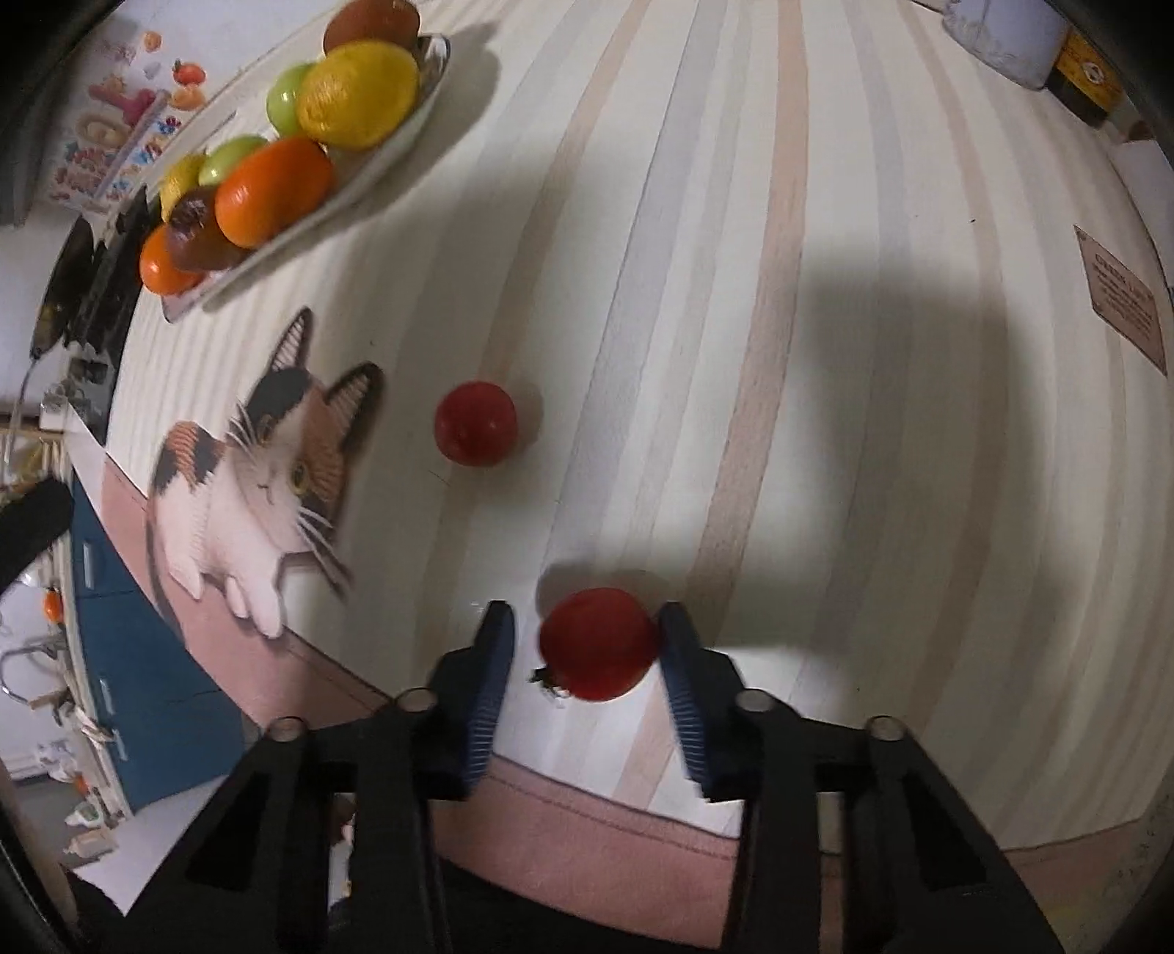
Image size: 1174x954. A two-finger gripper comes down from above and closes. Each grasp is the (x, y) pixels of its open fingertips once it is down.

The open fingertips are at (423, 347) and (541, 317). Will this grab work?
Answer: No

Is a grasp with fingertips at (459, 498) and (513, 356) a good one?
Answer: Yes

